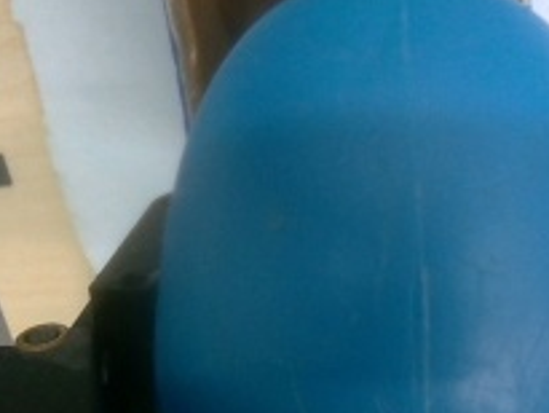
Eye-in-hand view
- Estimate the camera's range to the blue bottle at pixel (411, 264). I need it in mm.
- approximately 62 millimeters
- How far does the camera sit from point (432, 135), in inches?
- approximately 2.6 inches
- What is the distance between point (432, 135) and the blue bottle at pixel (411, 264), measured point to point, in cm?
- approximately 1.5 centimeters
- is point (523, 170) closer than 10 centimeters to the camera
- yes
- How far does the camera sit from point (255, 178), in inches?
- approximately 2.7 inches
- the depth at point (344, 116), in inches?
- approximately 2.7 inches
